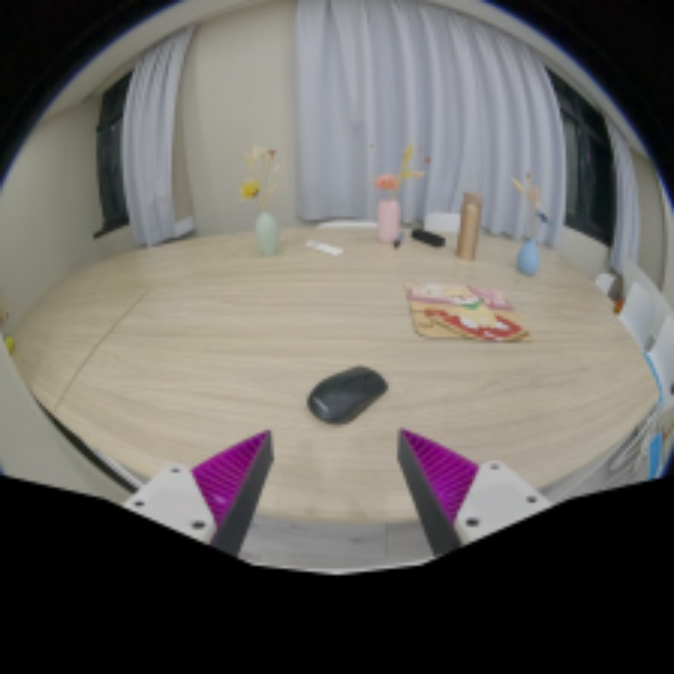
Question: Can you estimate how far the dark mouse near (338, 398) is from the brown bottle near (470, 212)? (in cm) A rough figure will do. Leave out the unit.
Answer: 67

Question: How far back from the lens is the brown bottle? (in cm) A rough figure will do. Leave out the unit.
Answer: 64

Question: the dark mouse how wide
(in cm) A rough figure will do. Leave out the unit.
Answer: 6

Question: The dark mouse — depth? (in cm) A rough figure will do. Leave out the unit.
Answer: 31

